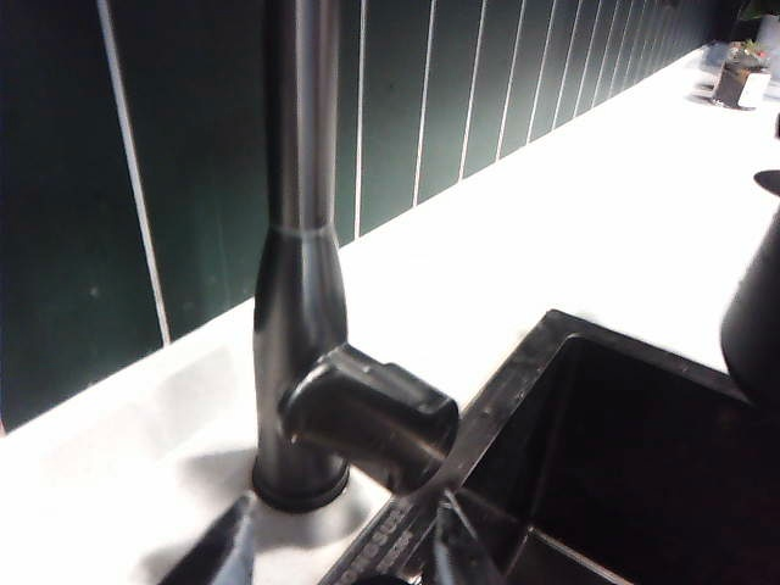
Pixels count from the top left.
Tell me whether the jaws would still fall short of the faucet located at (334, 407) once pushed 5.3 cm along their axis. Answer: Yep.
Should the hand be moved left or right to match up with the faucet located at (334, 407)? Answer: left
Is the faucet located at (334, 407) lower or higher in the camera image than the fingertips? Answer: Higher.
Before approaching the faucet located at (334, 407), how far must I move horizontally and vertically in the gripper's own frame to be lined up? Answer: Left: 1.7 cm, then down: 6.2 cm.
